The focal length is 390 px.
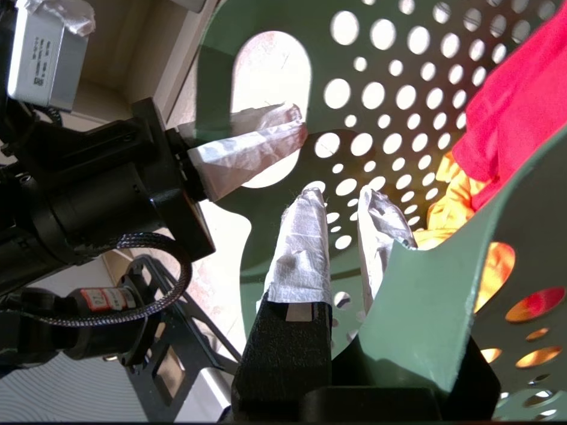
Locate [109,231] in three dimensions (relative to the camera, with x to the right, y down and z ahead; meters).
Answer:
(-0.096, 0.011, 0.220)

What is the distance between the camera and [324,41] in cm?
20.4

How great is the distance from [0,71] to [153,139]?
0.070 meters

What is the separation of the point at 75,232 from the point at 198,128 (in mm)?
86

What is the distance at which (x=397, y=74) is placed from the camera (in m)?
0.231

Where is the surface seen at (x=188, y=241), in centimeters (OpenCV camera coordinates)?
(-5.5, 1.7, 22.8)

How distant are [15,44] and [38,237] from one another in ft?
0.310

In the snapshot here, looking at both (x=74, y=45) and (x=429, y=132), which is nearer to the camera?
(x=74, y=45)

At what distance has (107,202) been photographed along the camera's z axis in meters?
0.213

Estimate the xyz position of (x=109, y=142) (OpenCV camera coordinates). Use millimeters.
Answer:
(-93, -38, 213)

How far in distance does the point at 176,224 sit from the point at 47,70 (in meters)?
0.094

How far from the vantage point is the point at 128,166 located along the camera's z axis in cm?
21.5

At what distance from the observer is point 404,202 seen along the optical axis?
28.7 centimetres

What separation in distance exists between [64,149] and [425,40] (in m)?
0.213

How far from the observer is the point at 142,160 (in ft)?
0.705

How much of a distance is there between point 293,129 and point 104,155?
4.05 inches

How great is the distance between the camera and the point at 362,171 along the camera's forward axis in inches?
10.17

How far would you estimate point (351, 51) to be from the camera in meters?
0.212

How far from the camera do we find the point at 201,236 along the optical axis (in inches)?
8.96
